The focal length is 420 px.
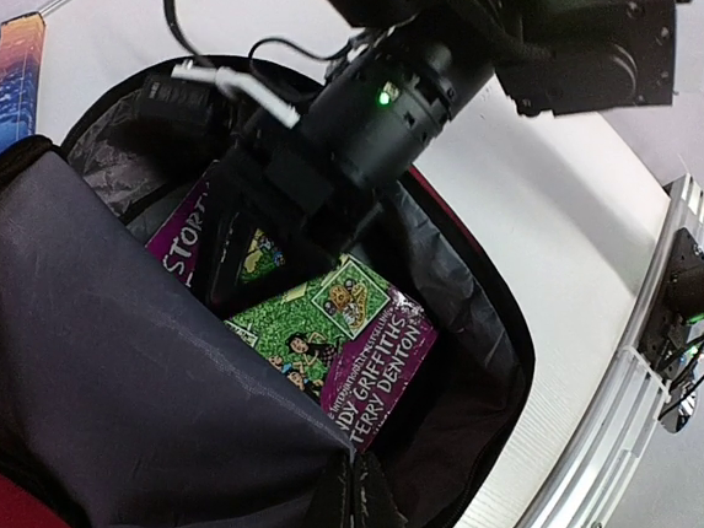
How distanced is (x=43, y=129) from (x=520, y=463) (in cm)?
52.8

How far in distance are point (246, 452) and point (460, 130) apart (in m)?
0.368

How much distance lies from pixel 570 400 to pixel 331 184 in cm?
32.8

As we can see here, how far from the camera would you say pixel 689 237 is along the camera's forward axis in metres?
0.426

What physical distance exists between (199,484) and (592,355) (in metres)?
0.383

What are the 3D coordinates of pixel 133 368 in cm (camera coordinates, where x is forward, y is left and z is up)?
(11.9, 7.0, -3.4)

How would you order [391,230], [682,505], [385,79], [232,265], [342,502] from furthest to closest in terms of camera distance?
[682,505] > [391,230] > [232,265] > [385,79] > [342,502]

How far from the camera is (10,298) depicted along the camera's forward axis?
11.8 centimetres

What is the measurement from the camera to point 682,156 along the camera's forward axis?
17.19 inches

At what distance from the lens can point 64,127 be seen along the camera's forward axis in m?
0.307

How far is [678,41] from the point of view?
103 mm

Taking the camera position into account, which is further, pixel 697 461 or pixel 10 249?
pixel 697 461

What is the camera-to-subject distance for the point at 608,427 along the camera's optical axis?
338mm

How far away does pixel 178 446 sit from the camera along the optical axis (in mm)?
117

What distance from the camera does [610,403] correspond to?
1.133 ft

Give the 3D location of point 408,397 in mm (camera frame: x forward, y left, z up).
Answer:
(279, -39, -93)

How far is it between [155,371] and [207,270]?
2.94 inches

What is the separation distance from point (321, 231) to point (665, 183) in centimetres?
55.8

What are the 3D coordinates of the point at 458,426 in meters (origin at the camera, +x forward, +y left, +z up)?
(0.263, -0.072, -0.111)

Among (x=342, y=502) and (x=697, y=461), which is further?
(x=697, y=461)

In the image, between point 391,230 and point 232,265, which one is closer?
point 232,265

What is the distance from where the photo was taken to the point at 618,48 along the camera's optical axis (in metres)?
0.114

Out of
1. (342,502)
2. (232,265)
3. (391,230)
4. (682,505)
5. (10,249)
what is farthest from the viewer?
(682,505)
